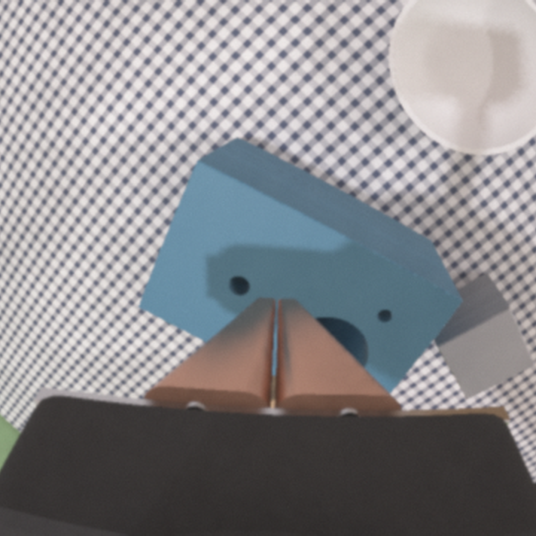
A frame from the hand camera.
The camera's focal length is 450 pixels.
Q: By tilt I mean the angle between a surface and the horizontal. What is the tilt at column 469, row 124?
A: 40°
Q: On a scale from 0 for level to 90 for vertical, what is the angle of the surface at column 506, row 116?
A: 42°
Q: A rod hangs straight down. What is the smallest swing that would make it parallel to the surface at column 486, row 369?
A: 90°
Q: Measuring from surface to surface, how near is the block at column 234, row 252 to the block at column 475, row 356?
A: 21 millimetres
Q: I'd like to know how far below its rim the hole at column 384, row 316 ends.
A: 5 millimetres
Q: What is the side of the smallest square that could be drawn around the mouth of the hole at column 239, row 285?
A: 10 millimetres
